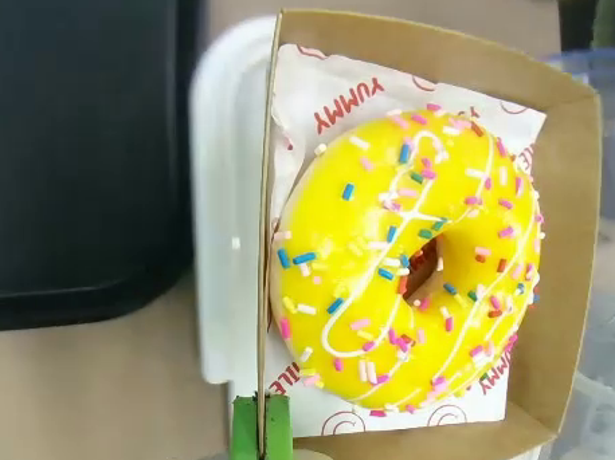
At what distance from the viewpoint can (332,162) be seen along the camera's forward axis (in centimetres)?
11.4

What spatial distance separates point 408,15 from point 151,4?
157 millimetres

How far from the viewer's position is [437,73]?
0.14 m

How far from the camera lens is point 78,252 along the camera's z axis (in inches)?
8.56

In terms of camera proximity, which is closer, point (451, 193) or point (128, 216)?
point (451, 193)

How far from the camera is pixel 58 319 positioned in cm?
20.9

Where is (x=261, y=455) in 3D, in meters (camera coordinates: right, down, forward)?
(-0.011, 0.055, 0.110)

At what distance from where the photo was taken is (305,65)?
0.13 metres

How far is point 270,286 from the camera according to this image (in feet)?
0.39

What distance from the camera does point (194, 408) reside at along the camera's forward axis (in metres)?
0.26

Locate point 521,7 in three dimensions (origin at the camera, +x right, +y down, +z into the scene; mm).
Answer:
(166, -177, 326)

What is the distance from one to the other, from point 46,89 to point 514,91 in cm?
19.9

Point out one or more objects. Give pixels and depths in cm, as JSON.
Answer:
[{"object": "yellow-iced donut", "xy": [406, 259], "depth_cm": 11.7}]

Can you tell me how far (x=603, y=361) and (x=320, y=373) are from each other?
464 millimetres

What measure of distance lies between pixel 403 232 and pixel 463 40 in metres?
0.06

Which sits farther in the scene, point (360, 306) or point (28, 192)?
point (28, 192)

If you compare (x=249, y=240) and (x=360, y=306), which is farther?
(x=249, y=240)

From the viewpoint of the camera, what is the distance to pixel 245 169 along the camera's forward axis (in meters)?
0.24
